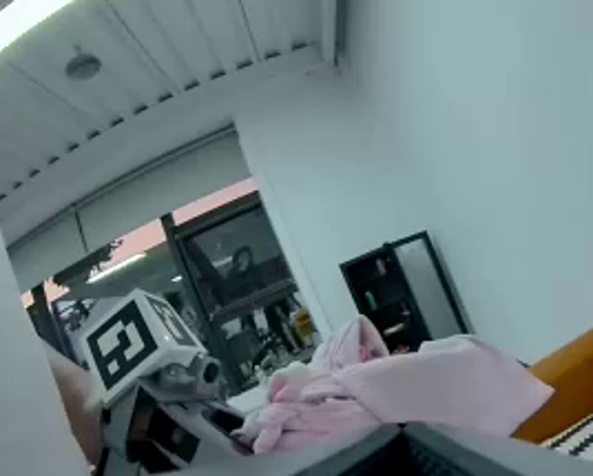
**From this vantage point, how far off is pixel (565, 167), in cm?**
The camera is 76.0 centimeters from pixel (565, 167).

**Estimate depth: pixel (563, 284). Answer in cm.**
The camera is 92.9 centimeters from pixel (563, 284).

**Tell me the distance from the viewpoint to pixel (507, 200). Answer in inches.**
About 44.9 inches.

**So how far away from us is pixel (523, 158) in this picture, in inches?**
The camera is 37.5 inches from pixel (523, 158).

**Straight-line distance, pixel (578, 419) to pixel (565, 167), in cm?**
Approximately 73.4 centimeters.

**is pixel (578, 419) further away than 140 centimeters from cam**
No.

